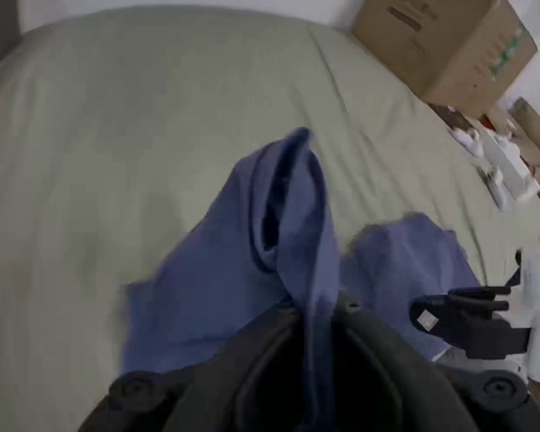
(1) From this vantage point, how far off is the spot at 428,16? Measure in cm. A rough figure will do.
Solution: The camera is 52 centimetres from the spot at 428,16.
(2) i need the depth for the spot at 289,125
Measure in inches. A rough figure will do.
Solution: About 15 inches from the camera.
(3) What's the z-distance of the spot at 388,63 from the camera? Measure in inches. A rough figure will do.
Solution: 29 inches or so.
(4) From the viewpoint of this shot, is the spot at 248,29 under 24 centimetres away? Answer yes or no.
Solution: No.
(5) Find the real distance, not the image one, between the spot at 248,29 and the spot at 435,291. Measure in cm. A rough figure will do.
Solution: About 80 centimetres apart.
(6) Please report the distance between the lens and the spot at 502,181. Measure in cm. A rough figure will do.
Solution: About 50 centimetres from the camera.
